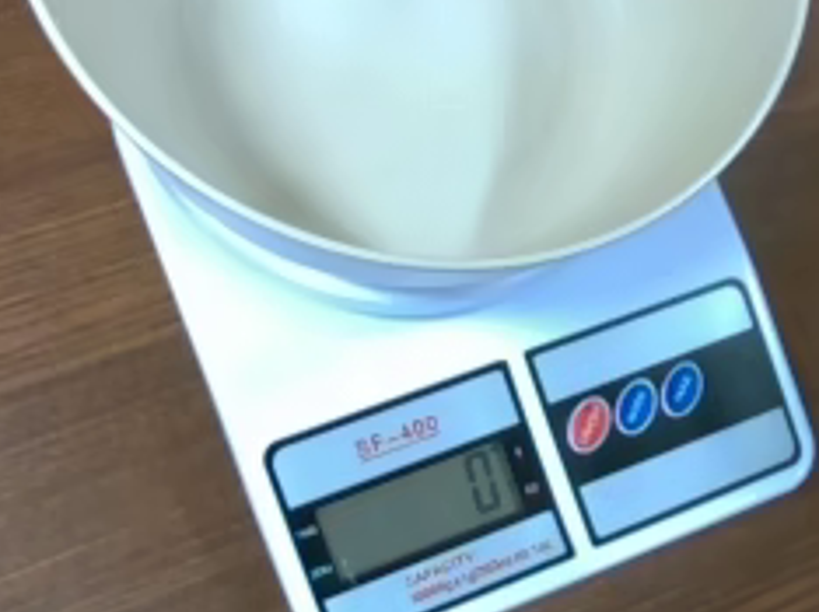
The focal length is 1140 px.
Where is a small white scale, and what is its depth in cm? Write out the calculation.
Pixel: (491, 445)
Endpoints: (221, 416), (734, 227)
Size in the image = √((734 − 221)² + (416 − 227)²) = 547 px
Physical size ≈ 14.9 cm
Distance = focal length × physical size / size in the image = 1140 × 14.9 / 547 = 31.1 cm
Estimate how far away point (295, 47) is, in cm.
28.3
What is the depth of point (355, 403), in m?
0.289
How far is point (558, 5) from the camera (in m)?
0.300
